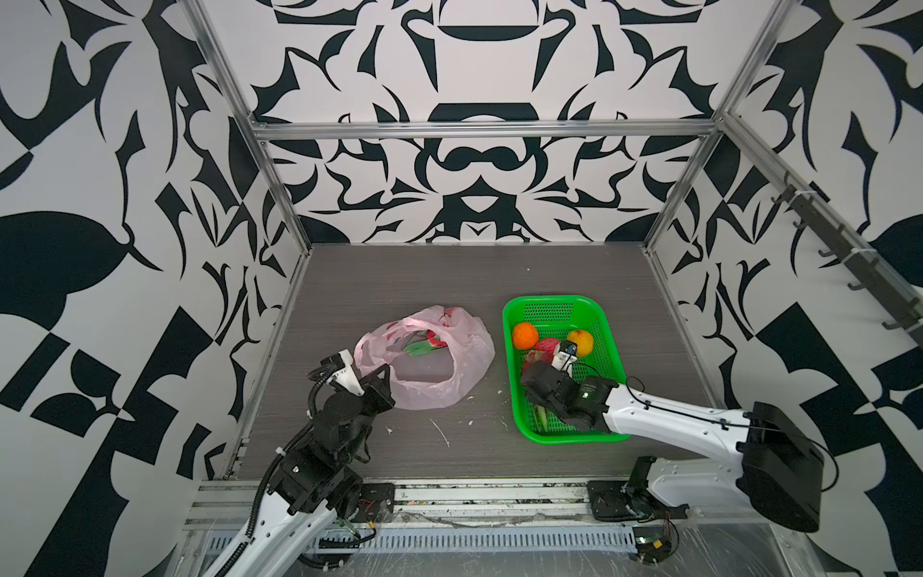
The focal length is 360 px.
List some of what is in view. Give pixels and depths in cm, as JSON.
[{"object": "white slotted cable duct", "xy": [574, 538], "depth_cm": 71.6}, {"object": "small green-lit circuit board", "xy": [654, 545], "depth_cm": 71.3}]
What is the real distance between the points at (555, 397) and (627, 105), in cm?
76.7
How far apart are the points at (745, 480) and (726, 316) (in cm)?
62.5
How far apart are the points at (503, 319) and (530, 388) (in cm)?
29.7
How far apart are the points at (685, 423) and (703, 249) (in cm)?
71.0
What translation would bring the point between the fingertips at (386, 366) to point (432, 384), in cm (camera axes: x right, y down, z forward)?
9.8, 3.6, -0.7
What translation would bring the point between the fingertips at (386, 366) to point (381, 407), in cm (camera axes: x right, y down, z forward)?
0.9, 5.6, -8.8
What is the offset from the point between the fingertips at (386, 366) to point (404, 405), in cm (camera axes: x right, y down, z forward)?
2.6, 10.4, 6.7
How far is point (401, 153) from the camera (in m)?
1.035
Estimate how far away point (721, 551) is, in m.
0.700
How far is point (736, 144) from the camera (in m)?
0.871
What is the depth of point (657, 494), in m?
0.624
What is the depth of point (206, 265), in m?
0.814
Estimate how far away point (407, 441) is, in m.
0.841
